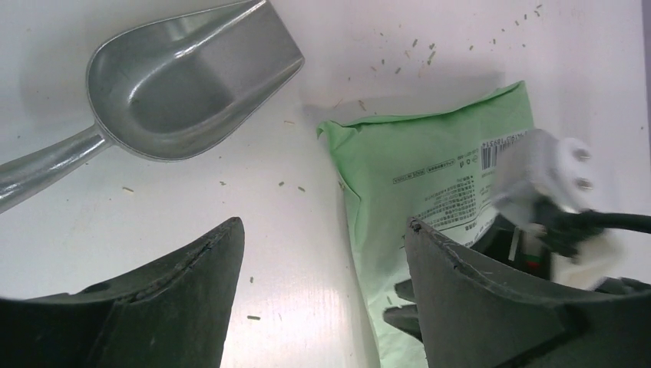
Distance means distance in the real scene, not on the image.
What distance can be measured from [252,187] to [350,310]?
0.460 ft

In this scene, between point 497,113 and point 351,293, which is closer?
point 351,293

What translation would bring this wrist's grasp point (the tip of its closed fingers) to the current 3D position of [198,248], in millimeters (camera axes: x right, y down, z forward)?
(-39, 2, -46)

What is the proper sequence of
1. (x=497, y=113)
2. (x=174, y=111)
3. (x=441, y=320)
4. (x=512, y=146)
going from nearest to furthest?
(x=441, y=320) → (x=512, y=146) → (x=174, y=111) → (x=497, y=113)

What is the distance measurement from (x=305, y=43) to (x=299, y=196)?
130 millimetres

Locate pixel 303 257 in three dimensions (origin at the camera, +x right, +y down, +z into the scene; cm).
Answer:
(-2.0, 6.0, 27.4)

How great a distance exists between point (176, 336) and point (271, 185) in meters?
0.184

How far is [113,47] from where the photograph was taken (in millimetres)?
186

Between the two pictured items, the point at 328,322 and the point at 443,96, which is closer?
the point at 328,322

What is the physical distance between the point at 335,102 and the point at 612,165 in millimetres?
487

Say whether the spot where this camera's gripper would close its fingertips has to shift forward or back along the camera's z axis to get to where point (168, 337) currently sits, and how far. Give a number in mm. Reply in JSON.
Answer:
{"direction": "back", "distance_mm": 72}

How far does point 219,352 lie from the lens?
116 millimetres

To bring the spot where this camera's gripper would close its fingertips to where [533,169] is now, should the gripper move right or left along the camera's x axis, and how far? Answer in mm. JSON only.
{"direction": "right", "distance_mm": 85}

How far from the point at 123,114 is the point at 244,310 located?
0.529ft

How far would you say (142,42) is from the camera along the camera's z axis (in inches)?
7.86

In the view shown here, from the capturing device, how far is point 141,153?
18.6 centimetres

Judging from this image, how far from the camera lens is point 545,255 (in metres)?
0.175

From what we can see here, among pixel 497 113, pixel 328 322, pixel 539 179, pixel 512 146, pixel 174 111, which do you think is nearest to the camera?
pixel 539 179

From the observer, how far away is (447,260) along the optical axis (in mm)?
95

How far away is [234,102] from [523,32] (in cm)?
38.2

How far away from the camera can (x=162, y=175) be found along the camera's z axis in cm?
22.8

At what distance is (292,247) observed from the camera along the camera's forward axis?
0.270 meters

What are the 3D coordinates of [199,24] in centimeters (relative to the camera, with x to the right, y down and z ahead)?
(-8.2, -10.4, 21.0)

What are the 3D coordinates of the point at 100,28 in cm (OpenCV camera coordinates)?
(-14.7, -10.2, 21.2)

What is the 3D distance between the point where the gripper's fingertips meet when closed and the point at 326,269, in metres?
0.145

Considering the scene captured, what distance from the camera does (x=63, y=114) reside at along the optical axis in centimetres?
20.3

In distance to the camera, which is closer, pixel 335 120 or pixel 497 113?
pixel 335 120
